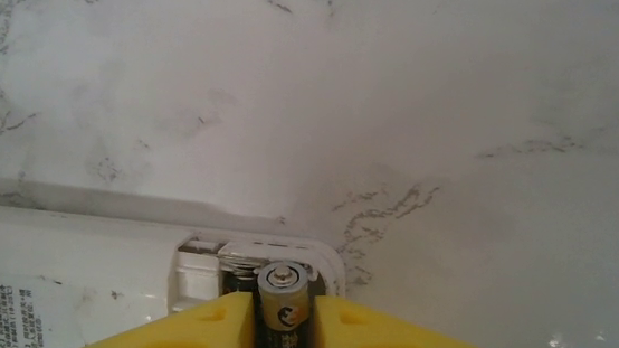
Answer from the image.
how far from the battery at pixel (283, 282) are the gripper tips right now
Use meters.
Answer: 0.012
